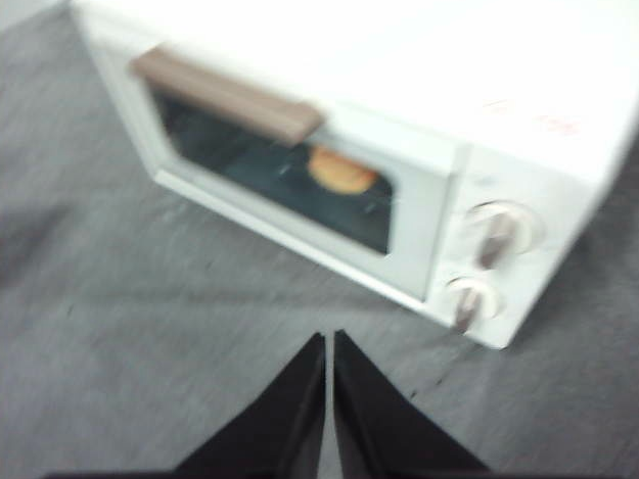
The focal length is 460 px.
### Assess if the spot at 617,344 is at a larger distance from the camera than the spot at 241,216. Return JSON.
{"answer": false}

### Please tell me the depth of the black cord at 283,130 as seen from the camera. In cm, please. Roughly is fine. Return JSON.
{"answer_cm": null}

